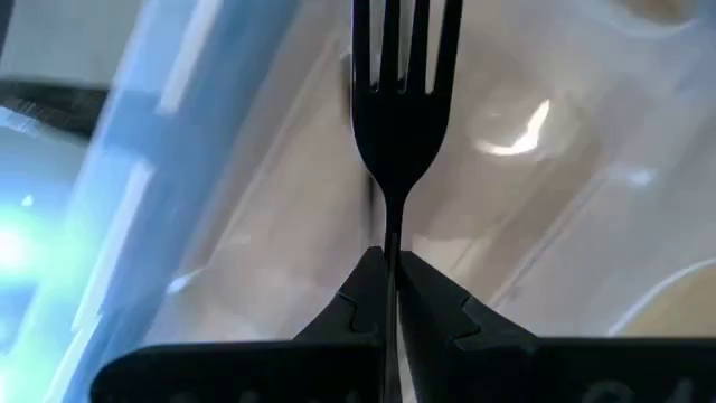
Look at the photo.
Input: Which of the dark fork @ (403, 129) or the surface at (228, 101) is the shorter distance from the camera?
Output: The dark fork @ (403, 129).
Input: Estimate the camera's range to the surface at (312, 104).
Output: 16 centimeters.
Input: From the camera, how far is the surface at (592, 100)?
Output: 13 centimeters.
